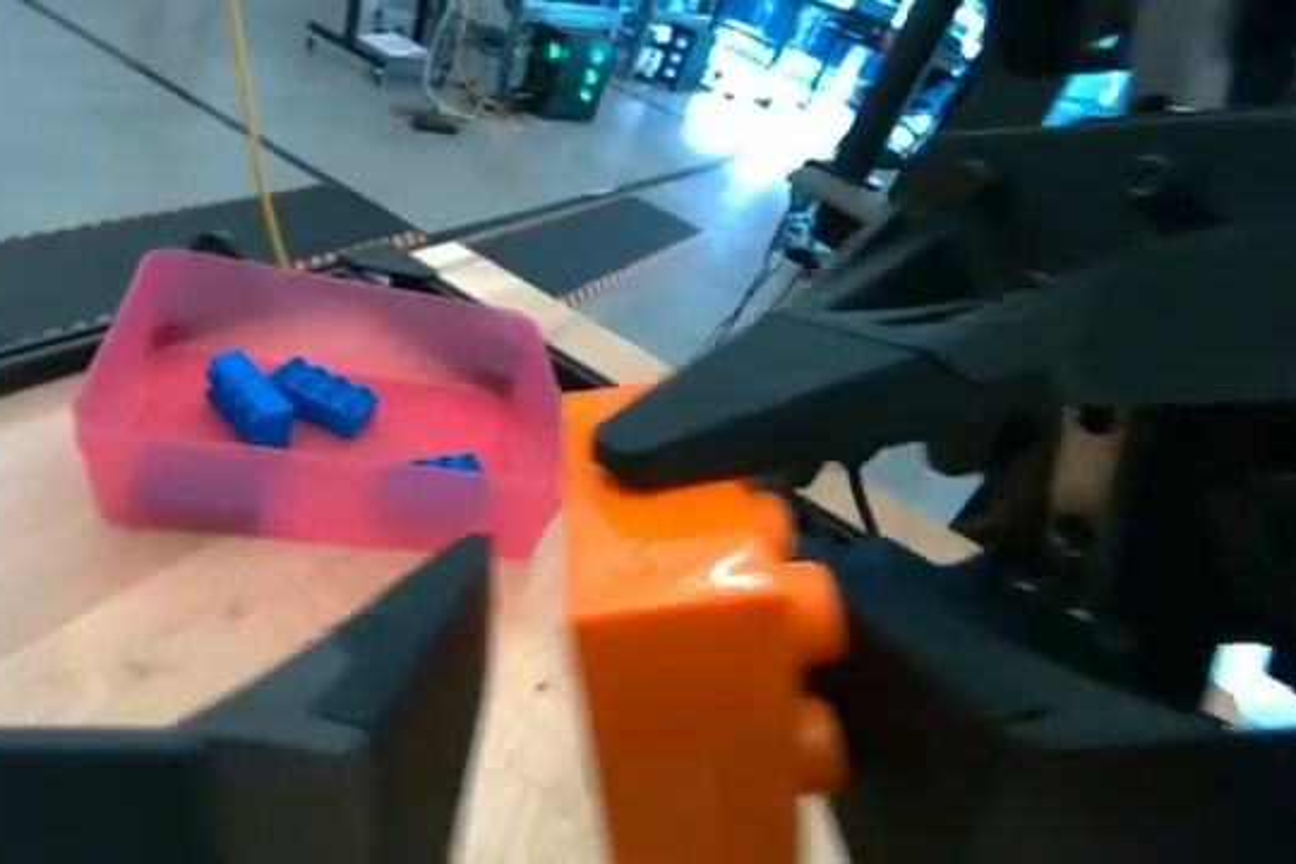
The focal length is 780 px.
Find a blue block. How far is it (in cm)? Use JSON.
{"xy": [332, 399], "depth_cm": 47.7}
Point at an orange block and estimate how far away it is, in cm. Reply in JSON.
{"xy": [704, 620], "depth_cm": 6.6}
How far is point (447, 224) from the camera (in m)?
2.923
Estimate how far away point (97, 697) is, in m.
0.316
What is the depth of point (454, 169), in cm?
342.1
